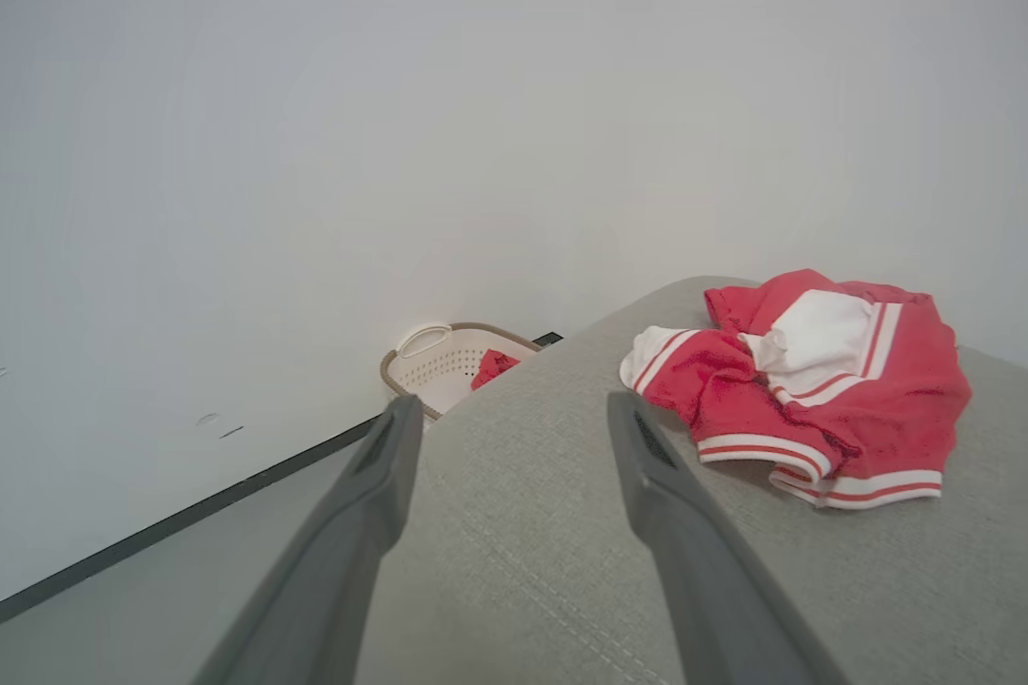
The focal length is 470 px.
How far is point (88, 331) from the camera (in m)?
0.439
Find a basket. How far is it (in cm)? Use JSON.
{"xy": [432, 369], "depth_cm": 82.7}
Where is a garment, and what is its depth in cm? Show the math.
Location: (821, 388)
Edges: (635, 342), (955, 419)
Size in the image = sqrt((955 - 635)**2 + (419 - 342)**2) = 329 px
Real size ~ 21.2 cm
Distance = focal length * real size / size in the image = 470 * 21.2 / 329 = 30.3 cm
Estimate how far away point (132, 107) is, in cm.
39.9
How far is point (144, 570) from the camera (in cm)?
52.6
